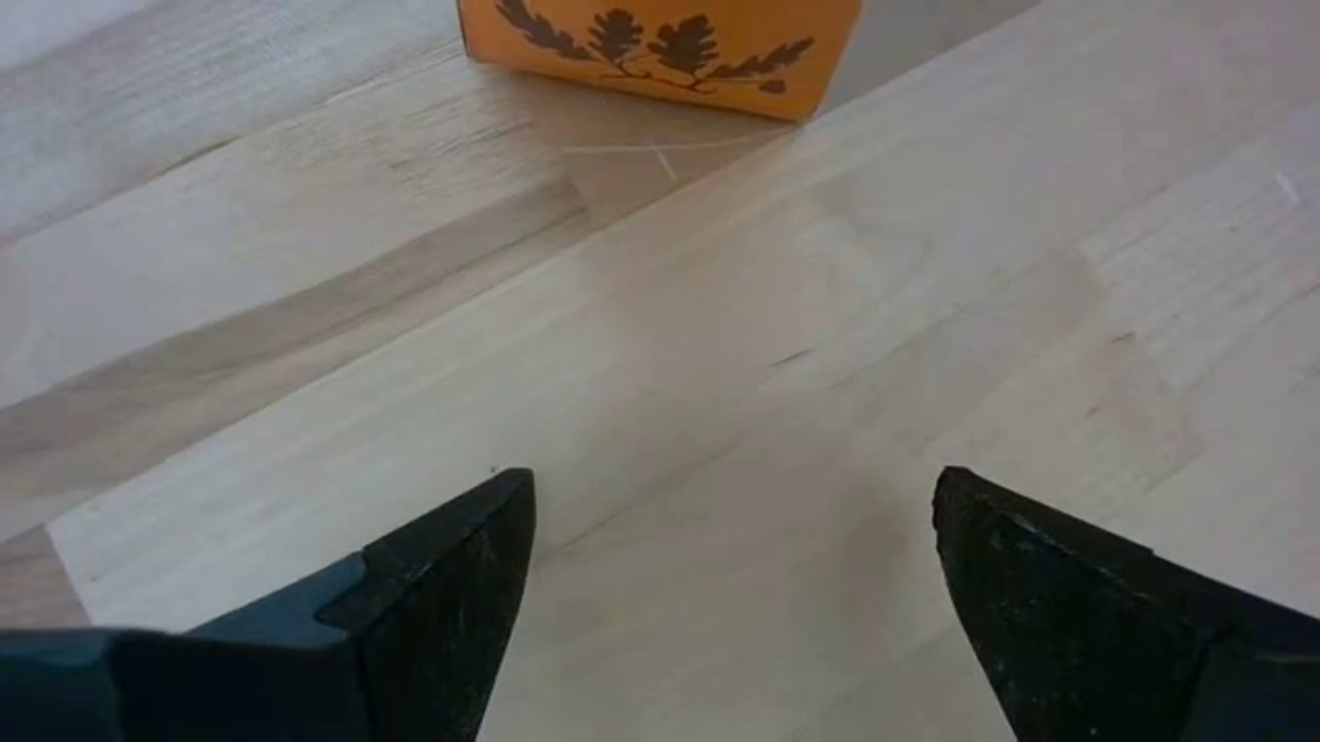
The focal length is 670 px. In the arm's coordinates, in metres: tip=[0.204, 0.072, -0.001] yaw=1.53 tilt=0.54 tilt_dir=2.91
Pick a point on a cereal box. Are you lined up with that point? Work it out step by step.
Cereal box: pixel (661, 42)
Spot straight below the gripper: (712, 495)
Gap right in the picture ~ -0.012 m
Gap up in the picture ~ 0.077 m
Picture right, in the arm's axes = (cos(yaw), sin(yaw)) = (cos(1.53), sin(1.53)) = (0.041, 0.999)
Picture up, in the arm's axes = (-sin(yaw), cos(yaw)) = (-0.999, 0.041)
Move = gap right * picture right + gap up * picture up = -0.012 * (0.041, 0.999) + 0.077 * (-0.999, 0.041) = (-0.077, -0.009) m
Goal = tip + move = (0.204, 0.072) + (-0.077, -0.009) = (0.127, 0.063) m
Distance to move = sqrt((-0.077)**2 + (-0.009)**2) = 0.078 m
Lined up (within 0.02 m)? 0.078 >= 0.02, so no
